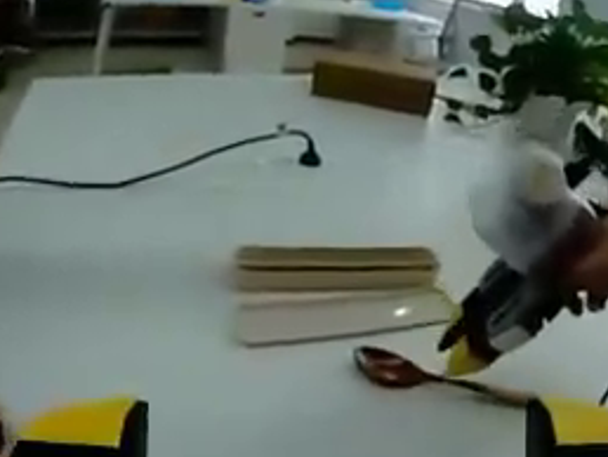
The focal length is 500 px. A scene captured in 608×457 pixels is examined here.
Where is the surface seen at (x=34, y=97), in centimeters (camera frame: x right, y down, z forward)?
(-62.6, -27.9, 99.7)

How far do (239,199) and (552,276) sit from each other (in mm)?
481

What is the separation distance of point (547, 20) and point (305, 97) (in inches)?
25.19

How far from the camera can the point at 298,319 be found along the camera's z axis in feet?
1.648

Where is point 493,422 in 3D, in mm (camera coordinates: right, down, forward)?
(163, 178, 399)

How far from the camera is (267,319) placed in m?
0.496

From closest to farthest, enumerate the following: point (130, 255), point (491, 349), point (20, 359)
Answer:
point (491, 349) < point (20, 359) < point (130, 255)

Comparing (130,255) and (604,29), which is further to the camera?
(604,29)

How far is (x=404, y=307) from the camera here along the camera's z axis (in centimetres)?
53.4

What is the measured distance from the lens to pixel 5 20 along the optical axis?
12.009 feet

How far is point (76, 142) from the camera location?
0.815 meters

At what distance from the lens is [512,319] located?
1.124 feet

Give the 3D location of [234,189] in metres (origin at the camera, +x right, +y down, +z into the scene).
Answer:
(-0.104, -0.056, 0.735)

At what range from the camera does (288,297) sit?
52.8 centimetres

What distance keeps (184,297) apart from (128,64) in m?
4.072

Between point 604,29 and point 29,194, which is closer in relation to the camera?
point 29,194

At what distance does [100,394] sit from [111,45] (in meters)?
5.051

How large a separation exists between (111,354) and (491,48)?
107.7 cm

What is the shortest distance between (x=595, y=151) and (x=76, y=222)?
1090mm

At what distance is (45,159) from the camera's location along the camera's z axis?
0.749 metres

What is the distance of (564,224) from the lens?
292 millimetres

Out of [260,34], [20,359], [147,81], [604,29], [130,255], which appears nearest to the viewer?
[20,359]

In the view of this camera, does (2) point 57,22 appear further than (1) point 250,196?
Yes
